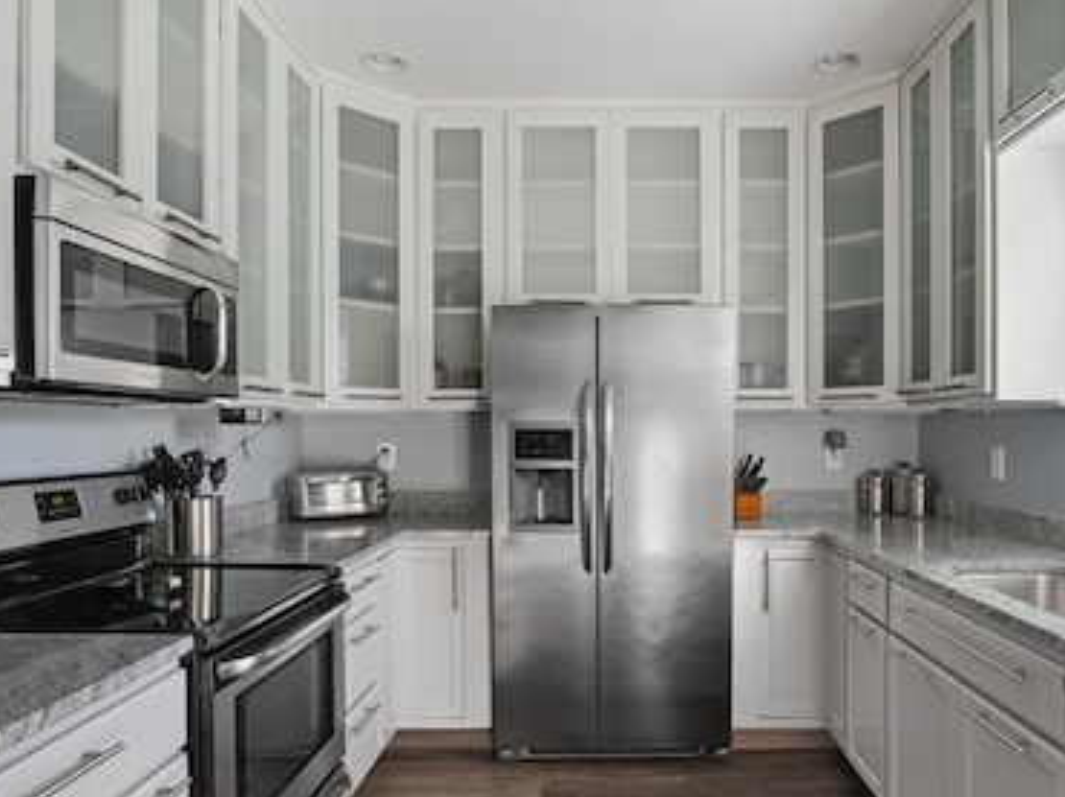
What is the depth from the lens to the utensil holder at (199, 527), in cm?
246.5
